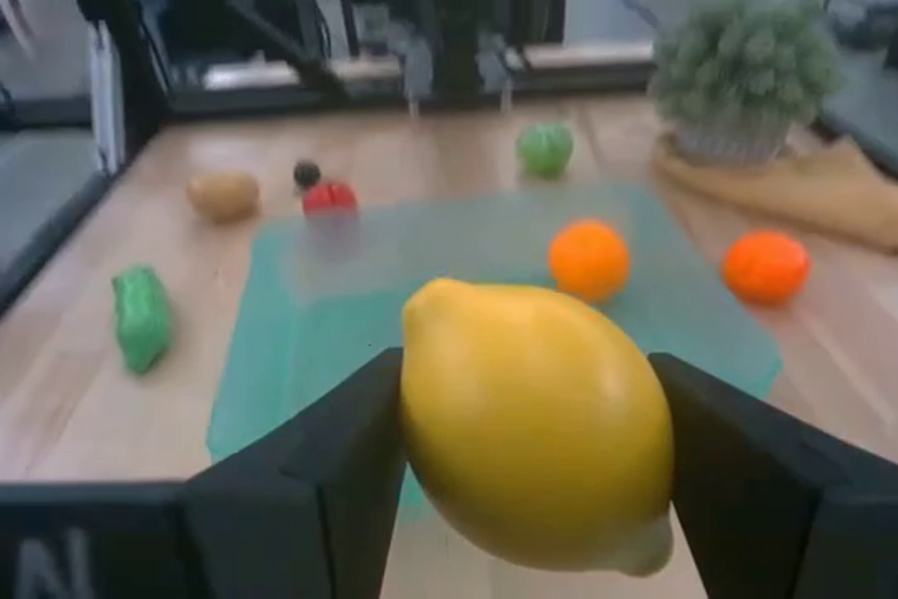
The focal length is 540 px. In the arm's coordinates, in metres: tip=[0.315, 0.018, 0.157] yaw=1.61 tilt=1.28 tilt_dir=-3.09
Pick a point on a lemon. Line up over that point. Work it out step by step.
Lemon: at (536, 425)
Spot straight below the gripper: (527, 387)
Offset right in the picture ≈ -0.001 m
Offset up in the picture ≈ -0.025 m
Picture right, in the arm's axes = (cos(yaw), sin(yaw)) = (cos(1.61), sin(1.61)) = (-0.039, 0.999)
Picture up, in the arm's axes = (-sin(yaw), cos(yaw)) = (-0.999, -0.039)
Move = offset right * picture right + offset up * picture up = -0.001 * (-0.039, 0.999) + (-0.025) * (-0.999, -0.039) = (0.025, 0.000) m
New position = tip + move = (0.315, 0.018) + (0.025, 0.000) = (0.340, 0.018) m
Distance to move = sqrt(0.025^2 + 0.000^2) = 0.025 m
Lined up before the move (within 0.02 m)? 0.025 >= 0.02, so no
